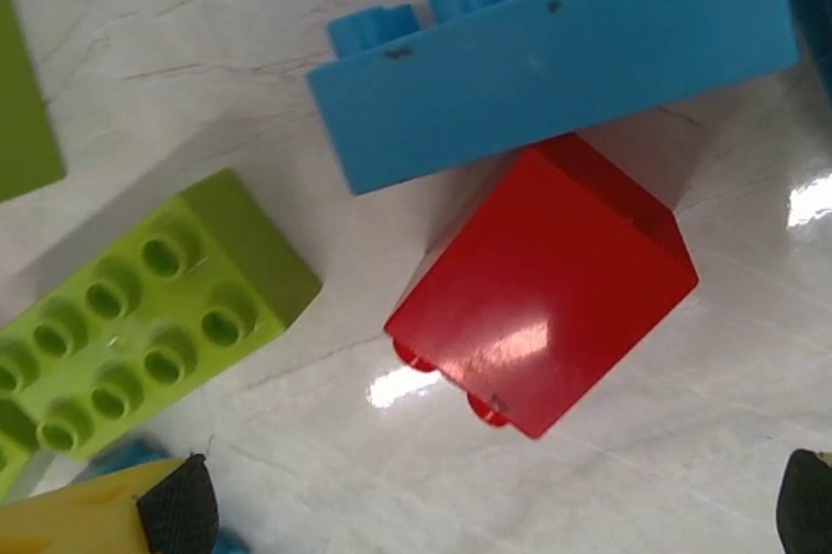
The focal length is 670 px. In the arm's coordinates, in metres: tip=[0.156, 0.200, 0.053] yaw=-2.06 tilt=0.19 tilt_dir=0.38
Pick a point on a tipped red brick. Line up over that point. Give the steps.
Tipped red brick: pixel (544, 277)
Where the gripper would land: (508, 421)
Error right in the image ≈ 0.006 m
Error up in the image ≈ 0.026 m
Image right, in the arm's axes = (cos(yaw), sin(yaw)) = (cos(-2.06), sin(-2.06)) = (-0.470, -0.883)
Image up, in the arm's axes = (-sin(yaw), cos(yaw)) = (0.883, -0.470)
Move = error right × image right + error up × image up = 0.006 × (-0.470, -0.883) + 0.026 × (0.883, -0.470) = (0.020, -0.018) m
Target = tip + move = (0.156, 0.200) + (0.020, -0.018) = (0.176, 0.182) m
Distance to move = √(0.020² + (-0.018)²) = 0.027 m
Lined up already (within 0.02 m)? 0.027 ≥ 0.02, so no
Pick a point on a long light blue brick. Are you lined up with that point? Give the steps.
Long light blue brick: pixel (552, 58)
Where the gripper would land: (508, 421)
Error right in the image ≈ 0.006 m
Error up in the image ≈ 0.057 m
Image right, in the arm's axes = (cos(yaw), sin(yaw)) = (cos(-2.06), sin(-2.06)) = (-0.470, -0.883)
Image up, in the arm's axes = (-sin(yaw), cos(yaw)) = (0.883, -0.470)
Move = error right × image right + error up × image up = 0.006 × (-0.470, -0.883) + 0.057 × (0.883, -0.470) = (0.048, -0.032) m
Target = tip + move = (0.156, 0.200) + (0.048, -0.032) = (0.204, 0.168) m
Distance to move = √(0.048² + (-0.032)²) = 0.058 m
Lined up (within 0.02 m)? 0.058 ≥ 0.02, so no
